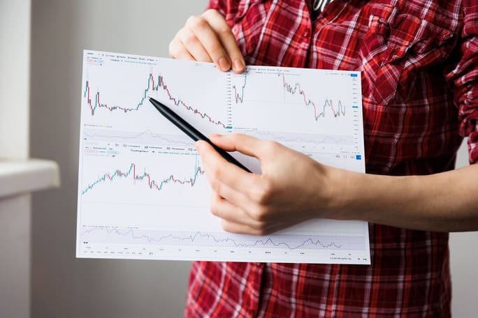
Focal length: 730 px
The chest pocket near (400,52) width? 4.0 inches
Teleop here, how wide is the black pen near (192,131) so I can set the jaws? 0.4 inches
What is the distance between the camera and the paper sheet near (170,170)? 29.2 inches
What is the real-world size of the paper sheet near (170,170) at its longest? 11.3 inches
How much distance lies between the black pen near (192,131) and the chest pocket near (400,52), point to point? 9.3 inches
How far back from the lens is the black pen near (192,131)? 28.7 inches
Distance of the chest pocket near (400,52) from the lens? 30.3 inches
